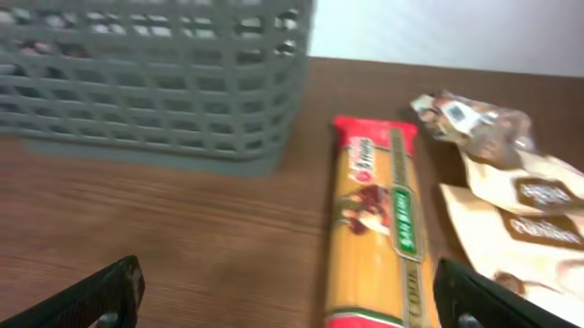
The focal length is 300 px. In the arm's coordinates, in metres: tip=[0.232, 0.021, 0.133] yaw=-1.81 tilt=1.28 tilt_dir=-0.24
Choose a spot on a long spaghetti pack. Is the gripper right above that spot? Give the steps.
Long spaghetti pack: pixel (375, 229)
Going straight down, the gripper lands: below the picture
Error right in the picture ≈ 0.072 m
Error up in the picture ≈ 0.100 m
Picture right, in the arm's axes = (cos(yaw), sin(yaw)) = (cos(-1.81), sin(-1.81)) = (-0.237, -0.972)
Picture up, in the arm's axes = (-sin(yaw), cos(yaw)) = (0.972, -0.237)
Move = error right × picture right + error up × picture up = 0.072 × (-0.237, -0.972) + 0.100 × (0.972, -0.237) = (0.080, -0.094) m
Goal = tip + move = (0.232, 0.021) + (0.080, -0.094) = (0.312, -0.073) m
Length of the move = √(0.080² + (-0.094)²) = 0.123 m
Lined up (within 0.02 m)? 0.123 ≥ 0.02, so no
